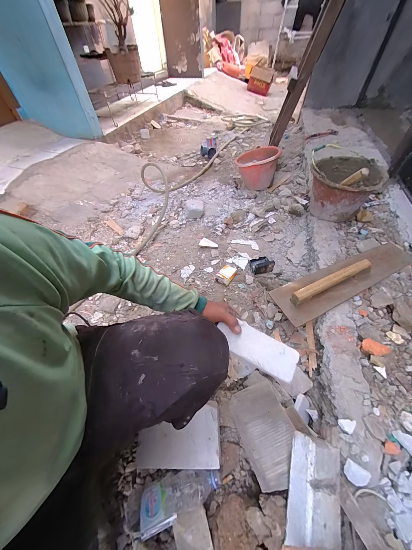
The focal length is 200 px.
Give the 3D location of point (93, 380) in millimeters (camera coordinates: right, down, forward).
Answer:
(-189, 177, 333)

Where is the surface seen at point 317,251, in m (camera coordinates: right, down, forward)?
(0.484, -0.102, 0.864)

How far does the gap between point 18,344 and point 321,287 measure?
0.739 metres

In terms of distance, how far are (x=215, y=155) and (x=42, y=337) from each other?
79.44 inches

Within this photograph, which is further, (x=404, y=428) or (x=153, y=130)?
(x=153, y=130)

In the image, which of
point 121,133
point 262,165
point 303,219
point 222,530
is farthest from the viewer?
point 121,133

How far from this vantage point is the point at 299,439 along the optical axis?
0.420 m

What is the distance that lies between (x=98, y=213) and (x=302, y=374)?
1.477 meters

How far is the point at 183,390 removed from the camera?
0.264m

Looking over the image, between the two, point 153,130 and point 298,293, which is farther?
point 153,130

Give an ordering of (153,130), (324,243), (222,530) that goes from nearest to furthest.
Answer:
(222,530) → (324,243) → (153,130)

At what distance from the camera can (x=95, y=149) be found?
1.706 m

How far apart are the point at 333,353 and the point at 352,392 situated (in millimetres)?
102

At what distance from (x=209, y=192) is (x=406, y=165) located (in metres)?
1.099

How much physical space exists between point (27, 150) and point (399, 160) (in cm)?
253.5

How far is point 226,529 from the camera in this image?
0.411 meters

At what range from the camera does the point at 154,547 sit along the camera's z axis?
17.34 inches

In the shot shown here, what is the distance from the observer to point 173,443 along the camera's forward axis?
1.563 ft

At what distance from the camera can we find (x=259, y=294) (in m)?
0.840

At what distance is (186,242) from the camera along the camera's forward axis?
42.32 inches

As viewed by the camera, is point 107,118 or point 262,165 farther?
point 107,118

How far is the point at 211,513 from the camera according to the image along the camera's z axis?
0.467 metres

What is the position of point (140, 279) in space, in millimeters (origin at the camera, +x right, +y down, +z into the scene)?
(-138, 10, 421)
